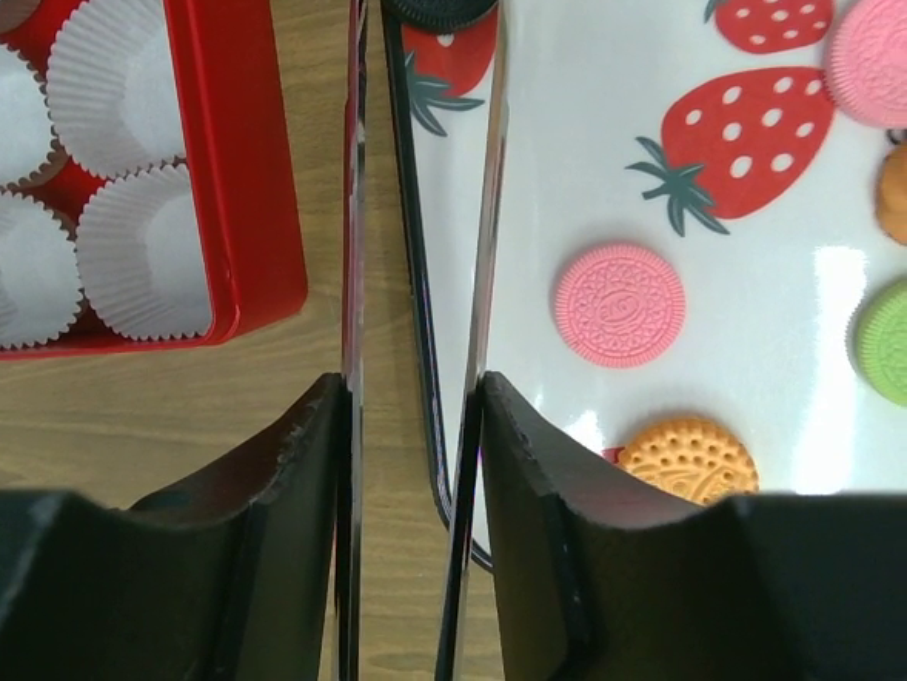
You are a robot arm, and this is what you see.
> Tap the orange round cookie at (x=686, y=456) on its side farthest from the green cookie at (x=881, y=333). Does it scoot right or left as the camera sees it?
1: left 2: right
2
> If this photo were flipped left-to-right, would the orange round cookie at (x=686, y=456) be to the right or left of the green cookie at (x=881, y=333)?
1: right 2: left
1
